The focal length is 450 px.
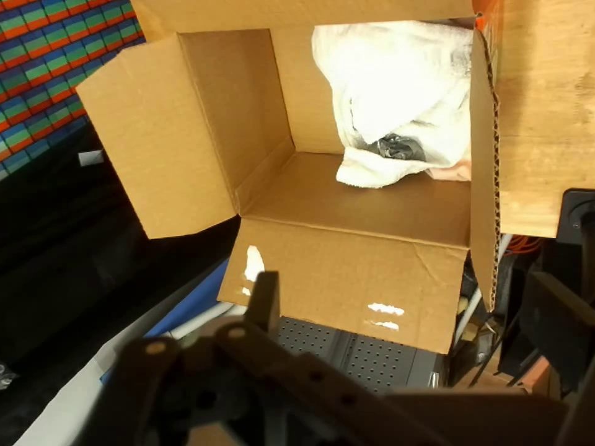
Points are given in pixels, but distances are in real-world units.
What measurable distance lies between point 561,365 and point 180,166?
441 millimetres

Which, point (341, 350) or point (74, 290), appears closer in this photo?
point (74, 290)

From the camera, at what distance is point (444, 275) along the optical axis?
1.504 feet

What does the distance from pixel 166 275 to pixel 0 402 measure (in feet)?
1.006

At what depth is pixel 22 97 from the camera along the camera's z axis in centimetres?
80.2

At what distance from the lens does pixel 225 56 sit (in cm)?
51.2

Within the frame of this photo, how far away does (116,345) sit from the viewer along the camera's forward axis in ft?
4.138

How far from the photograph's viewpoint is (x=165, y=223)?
52.6 cm

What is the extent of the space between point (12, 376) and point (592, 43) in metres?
0.866

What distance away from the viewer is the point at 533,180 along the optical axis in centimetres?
56.2

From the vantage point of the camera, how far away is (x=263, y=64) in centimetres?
57.9

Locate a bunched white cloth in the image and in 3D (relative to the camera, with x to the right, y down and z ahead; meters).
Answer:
(408, 87), at (0.116, -0.141, 0.470)

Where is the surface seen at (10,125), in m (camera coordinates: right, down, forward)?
(-0.483, -0.164, 0.790)

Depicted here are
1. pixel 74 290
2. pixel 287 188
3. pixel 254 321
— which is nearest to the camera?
pixel 254 321

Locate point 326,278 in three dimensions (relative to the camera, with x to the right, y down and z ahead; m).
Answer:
(0.032, 0.062, 0.504)

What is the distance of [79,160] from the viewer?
0.826m

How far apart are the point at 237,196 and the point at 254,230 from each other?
0.048 meters

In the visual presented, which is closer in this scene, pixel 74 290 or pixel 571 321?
pixel 571 321

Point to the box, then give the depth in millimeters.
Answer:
[352, 201], 558 millimeters
